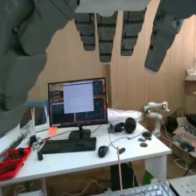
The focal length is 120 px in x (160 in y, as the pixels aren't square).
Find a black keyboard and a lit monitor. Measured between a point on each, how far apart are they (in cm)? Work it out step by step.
Black keyboard: pixel (67, 146), depth ≈ 93.9 cm
Lit monitor: pixel (57, 116), depth ≈ 109.5 cm
Difference in the image plane ≈ 21.3 cm
Depth difference = 109.5 - 93.9 = 15.6 cm
Distance = √(difference in the image plane² + depth difference²) = √(21.3² + 15.6²) = 26.4 cm
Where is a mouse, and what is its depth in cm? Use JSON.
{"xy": [102, 151], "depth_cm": 81.1}
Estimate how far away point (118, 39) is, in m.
2.568
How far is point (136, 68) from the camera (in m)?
2.662
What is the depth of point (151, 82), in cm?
276.0
